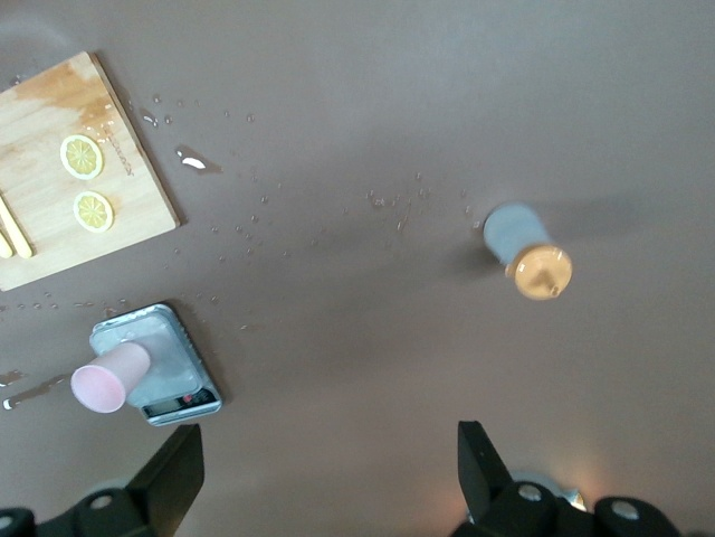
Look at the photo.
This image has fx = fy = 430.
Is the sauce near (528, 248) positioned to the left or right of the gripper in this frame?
right
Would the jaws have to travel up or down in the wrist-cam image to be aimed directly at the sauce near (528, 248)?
up
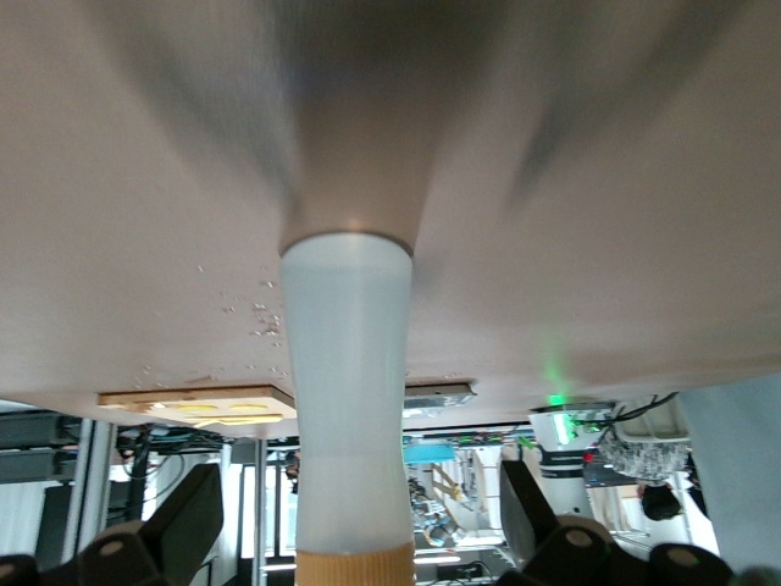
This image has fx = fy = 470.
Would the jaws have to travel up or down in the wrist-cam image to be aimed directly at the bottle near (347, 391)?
up
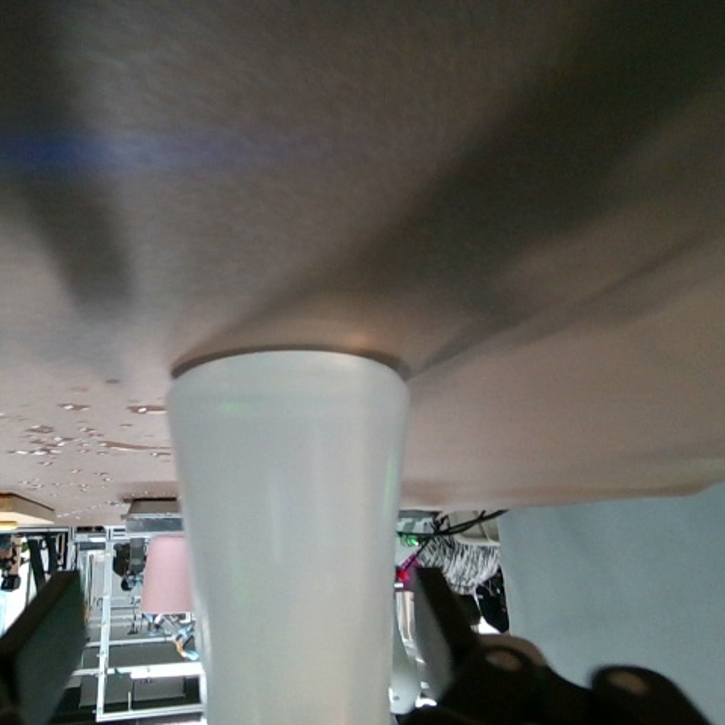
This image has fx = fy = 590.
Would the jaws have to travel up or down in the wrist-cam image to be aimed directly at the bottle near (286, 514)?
up
